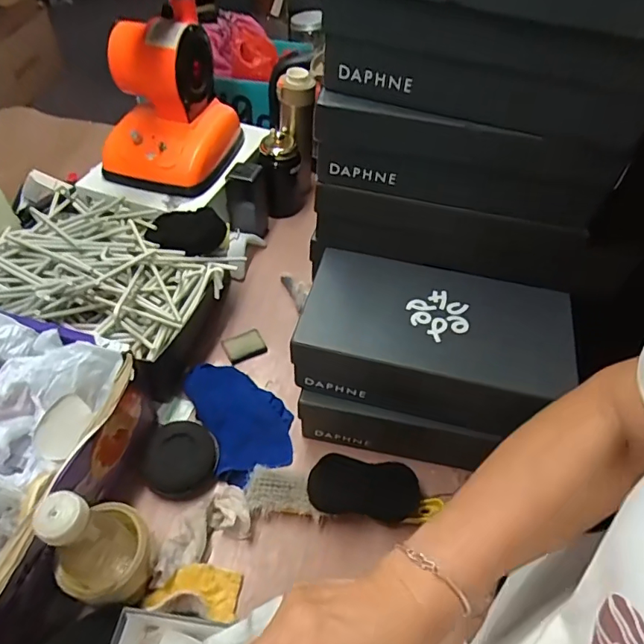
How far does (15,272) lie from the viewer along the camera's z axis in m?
0.656

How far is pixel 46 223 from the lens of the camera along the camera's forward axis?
712 mm

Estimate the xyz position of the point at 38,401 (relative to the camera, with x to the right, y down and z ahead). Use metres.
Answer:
(-0.304, 0.085, 0.529)

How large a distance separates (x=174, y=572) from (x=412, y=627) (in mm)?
338

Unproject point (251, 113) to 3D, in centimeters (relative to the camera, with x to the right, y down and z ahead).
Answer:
(-14.3, -42.3, 100.4)

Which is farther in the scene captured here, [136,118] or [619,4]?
[136,118]

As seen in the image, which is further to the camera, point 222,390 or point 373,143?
point 222,390

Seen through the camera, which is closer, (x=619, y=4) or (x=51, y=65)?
(x=619, y=4)

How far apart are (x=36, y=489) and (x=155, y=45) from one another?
0.601 meters

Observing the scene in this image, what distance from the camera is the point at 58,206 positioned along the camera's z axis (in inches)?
30.63

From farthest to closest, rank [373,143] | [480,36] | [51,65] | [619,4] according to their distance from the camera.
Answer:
[51,65], [373,143], [480,36], [619,4]

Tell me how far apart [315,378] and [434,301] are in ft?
0.536

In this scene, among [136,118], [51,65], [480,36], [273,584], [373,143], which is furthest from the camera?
[51,65]

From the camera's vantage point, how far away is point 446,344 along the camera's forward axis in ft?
1.736

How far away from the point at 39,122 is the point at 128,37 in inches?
20.85

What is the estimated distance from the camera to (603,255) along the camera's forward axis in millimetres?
983

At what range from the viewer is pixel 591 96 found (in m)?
0.415

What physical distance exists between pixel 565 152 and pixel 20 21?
1.568 m

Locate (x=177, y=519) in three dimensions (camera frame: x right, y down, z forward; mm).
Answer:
(-168, 229, 575)

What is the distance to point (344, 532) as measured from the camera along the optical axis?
22.71 inches

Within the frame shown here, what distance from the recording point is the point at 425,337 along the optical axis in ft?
1.755

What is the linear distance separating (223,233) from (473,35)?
0.423 meters

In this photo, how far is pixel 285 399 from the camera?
0.687 metres
